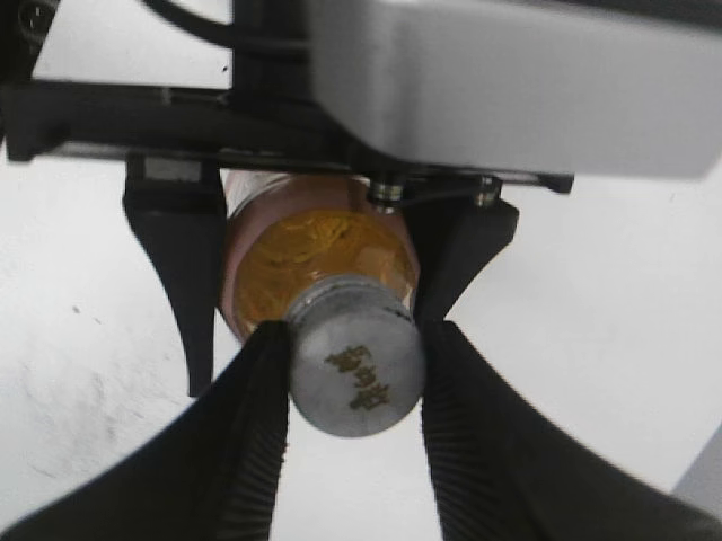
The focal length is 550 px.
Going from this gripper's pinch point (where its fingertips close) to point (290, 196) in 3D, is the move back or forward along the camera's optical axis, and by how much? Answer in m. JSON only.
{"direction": "forward", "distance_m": 0.031}

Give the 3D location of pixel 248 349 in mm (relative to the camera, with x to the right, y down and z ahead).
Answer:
(-21, 19, 103)

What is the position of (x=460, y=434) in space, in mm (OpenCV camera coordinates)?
(15, 28, 84)

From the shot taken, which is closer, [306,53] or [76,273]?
[306,53]

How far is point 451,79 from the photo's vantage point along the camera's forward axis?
0.07m

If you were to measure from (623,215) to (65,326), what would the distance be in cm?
35.1

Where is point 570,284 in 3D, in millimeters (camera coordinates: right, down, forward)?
(142, 24, 381)

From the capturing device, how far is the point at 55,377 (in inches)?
12.42

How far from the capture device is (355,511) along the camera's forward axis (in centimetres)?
39.5

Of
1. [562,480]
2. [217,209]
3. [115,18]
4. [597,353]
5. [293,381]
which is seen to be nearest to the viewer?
[562,480]

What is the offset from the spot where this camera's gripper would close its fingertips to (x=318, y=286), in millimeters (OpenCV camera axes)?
(-9, -17, 0)

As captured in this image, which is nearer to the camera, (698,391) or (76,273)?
(76,273)

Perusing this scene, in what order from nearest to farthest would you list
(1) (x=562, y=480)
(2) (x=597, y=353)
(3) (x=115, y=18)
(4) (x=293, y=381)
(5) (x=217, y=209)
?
(1) (x=562, y=480), (4) (x=293, y=381), (5) (x=217, y=209), (3) (x=115, y=18), (2) (x=597, y=353)

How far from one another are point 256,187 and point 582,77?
11.2cm

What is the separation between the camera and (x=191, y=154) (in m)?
0.13

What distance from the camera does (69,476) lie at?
335mm

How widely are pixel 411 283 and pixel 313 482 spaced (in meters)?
0.27

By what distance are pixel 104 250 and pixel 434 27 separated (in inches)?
11.06

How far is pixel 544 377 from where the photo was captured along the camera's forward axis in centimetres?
39.9

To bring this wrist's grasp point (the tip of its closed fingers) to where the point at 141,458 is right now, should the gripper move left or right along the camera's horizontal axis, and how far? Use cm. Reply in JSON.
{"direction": "left", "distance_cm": 2.8}

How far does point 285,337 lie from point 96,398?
26.4 cm

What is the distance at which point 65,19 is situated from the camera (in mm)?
269

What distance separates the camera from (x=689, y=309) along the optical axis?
16.18 inches

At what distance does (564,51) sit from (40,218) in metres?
0.29

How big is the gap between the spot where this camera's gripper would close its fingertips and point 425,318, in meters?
0.06

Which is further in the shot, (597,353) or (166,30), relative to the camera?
(597,353)

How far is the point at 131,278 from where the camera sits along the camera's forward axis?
310 mm
